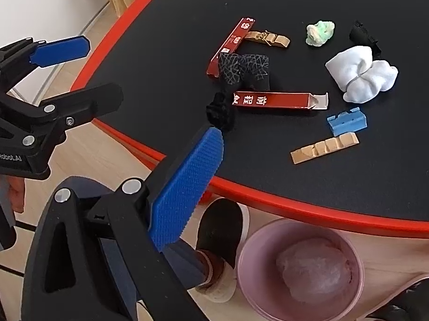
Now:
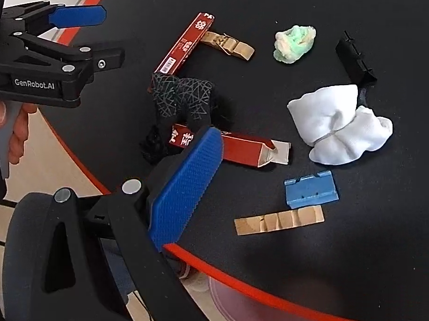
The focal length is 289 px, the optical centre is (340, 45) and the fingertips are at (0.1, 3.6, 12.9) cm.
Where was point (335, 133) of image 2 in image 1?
[361, 76]
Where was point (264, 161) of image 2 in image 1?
[311, 106]
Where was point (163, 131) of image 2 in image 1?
[228, 96]
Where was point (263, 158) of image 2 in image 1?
[310, 103]
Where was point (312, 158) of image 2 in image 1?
[346, 99]
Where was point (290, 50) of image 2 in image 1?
[319, 36]
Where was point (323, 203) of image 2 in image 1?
[357, 130]
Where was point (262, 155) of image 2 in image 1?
[309, 101]
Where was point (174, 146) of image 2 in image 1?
[238, 106]
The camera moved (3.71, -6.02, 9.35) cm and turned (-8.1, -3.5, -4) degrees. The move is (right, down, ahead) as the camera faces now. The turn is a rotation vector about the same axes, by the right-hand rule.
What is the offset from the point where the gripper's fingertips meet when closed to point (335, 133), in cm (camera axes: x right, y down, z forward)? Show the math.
Same point in image 1: (361, 76)
Lens distortion: small
Without the rotation = (361, 76) rotated by (8.1, 3.5, 4) degrees = (378, 37)
Parallax in y = 37 - 133 = -96 px
Pixels from centre = 37 - 45 = -8 px
Depth = (focal length × move down - pixels from centre × move ahead) / parallax = (289 × (-6.02) - (-8) × 9.35) / (-96) = (-1739.78 - (-74.8)) / (-96) = -1664.98 / (-96) = 17.3 cm
Right of the camera ≈ -0.3 cm
Down from the camera ≈ 5.5 cm
Offset = (right, down, depth) - fingertips = (-0.3, 5.5, 17.3) - (0.1, 3.6, 12.9) = (-0.4, 1.9, 4.4) cm
Would closing now pinch that exact spot? no
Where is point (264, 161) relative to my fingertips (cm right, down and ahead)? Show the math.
Same point in image 1: (311, 106)
Lens distortion: too large to triangulate
Depth by eye ≈ 17.4 cm
Right of the camera ≈ -5.0 cm
Down from the camera ≈ 7.6 cm
Offset = (right, down, depth) - fingertips = (-5.0, 7.6, 17.4) - (0.1, 3.6, 12.9) = (-5.1, 4.0, 4.5) cm
Would closing now pinch that exact spot? no
